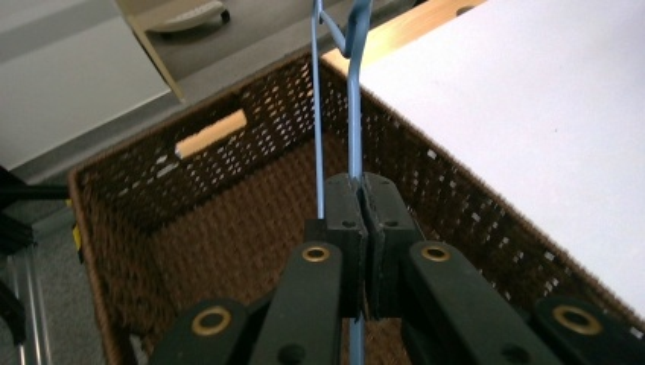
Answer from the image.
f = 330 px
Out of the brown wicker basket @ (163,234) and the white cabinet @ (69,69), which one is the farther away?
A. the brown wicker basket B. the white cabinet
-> B
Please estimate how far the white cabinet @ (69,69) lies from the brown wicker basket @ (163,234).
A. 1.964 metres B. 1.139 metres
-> B
